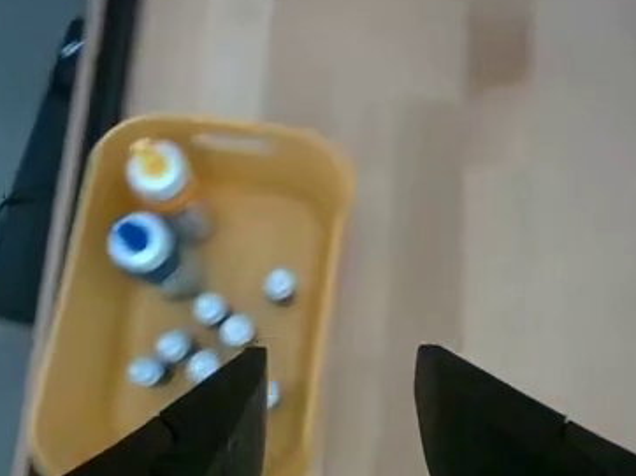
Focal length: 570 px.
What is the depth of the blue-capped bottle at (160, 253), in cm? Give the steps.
True size: about 2.8 cm
Edges: (137, 277), (177, 237)
Size in the image = sqrt((177 - 137)^2 + (277 - 237)^2) = 57 px
Distance from the camera = focal length * true size / size in the image = 570 * 2.8 / 57 = 28.0 cm
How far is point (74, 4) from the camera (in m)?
1.397
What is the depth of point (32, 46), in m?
1.375
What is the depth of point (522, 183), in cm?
38.4
